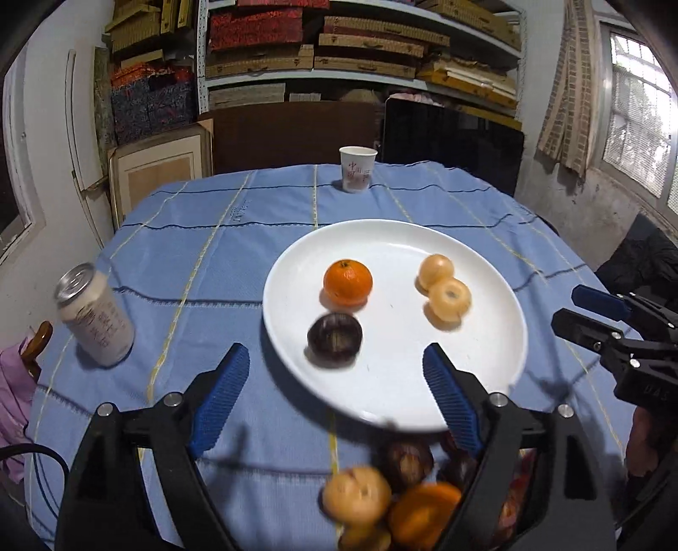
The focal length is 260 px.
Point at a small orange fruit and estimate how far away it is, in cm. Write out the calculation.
Pixel: (347, 284)
Edge pixels: (323, 282), (372, 282)
Size in pixels = 372 - 323 = 49 px
Physical size ~ 4.5 cm
Depth = focal length * physical size / size in pixels = 260 * 4.5 / 49 = 23.9 cm
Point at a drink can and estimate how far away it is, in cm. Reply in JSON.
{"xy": [114, 326], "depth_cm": 17.3}
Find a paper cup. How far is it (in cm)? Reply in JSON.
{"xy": [356, 159], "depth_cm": 44.1}
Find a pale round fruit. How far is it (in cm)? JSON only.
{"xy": [436, 268], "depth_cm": 25.4}
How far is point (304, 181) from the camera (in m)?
0.526
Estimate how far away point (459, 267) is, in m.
0.293
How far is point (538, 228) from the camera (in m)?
0.422
